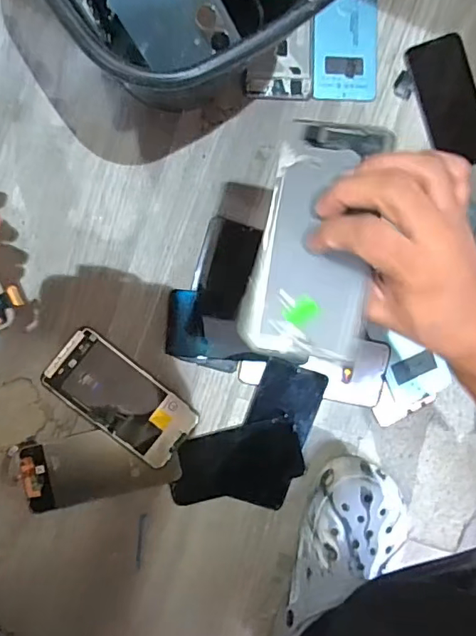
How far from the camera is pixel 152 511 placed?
52.9cm

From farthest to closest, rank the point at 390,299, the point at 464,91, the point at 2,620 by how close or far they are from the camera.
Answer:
the point at 464,91 > the point at 2,620 > the point at 390,299

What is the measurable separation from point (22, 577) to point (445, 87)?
689mm

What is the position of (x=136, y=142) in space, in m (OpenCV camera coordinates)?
(-0.103, -0.179, 0.517)

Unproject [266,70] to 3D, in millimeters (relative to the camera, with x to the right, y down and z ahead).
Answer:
(29, -258, 533)

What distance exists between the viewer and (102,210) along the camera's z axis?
1.687ft

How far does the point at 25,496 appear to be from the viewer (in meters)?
0.51

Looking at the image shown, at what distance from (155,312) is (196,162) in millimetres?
162

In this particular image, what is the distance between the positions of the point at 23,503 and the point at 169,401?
18.1 cm

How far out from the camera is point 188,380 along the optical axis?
536mm

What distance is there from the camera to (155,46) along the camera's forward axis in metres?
0.41

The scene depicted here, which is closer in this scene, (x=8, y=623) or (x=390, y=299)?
(x=390, y=299)

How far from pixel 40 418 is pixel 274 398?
243 mm

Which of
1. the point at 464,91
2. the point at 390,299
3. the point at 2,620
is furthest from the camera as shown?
the point at 464,91

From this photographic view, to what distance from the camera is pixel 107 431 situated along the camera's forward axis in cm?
51.9

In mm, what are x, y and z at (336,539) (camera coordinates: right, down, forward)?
(101, 226, 517)

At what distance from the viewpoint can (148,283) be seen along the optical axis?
0.52 metres

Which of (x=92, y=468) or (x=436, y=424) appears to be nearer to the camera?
(x=92, y=468)

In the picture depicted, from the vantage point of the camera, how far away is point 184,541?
542 mm

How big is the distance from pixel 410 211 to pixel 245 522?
404 mm

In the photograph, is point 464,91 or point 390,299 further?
point 464,91

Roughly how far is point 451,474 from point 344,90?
1.466ft

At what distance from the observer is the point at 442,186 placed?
294 millimetres
